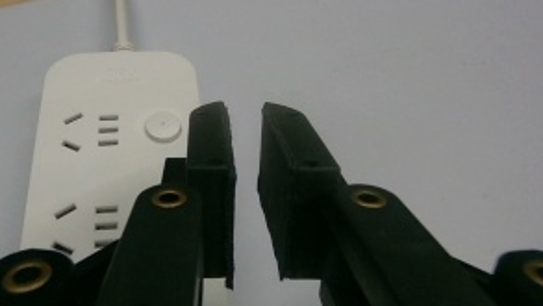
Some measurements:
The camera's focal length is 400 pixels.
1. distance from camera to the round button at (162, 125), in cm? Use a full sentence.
The z-distance from the camera to the round button at (162, 125) is 16.3 centimeters.
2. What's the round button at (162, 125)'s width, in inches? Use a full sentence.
To grasp the round button at (162, 125), the gripper must open about 0.6 inches.
